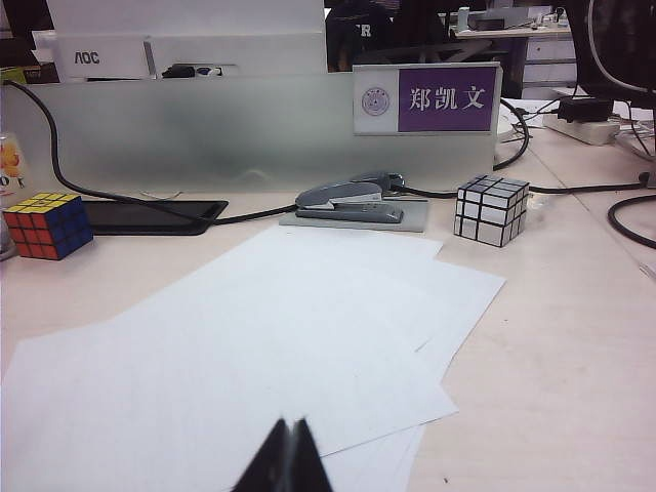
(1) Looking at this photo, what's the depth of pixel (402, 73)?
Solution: 0.585 m
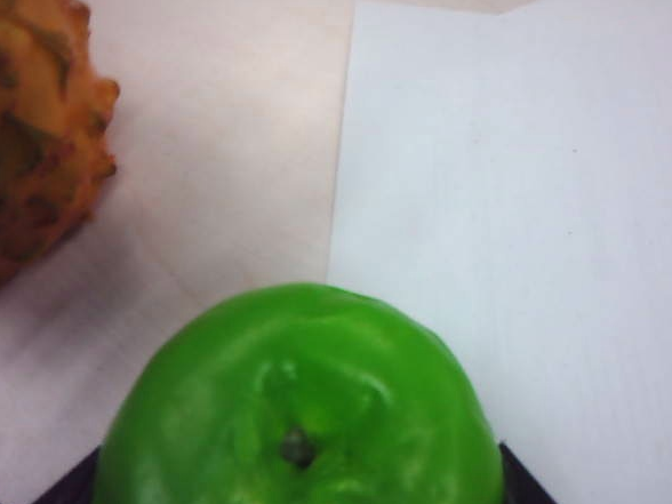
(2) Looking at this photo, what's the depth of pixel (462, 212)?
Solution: 0.190 m
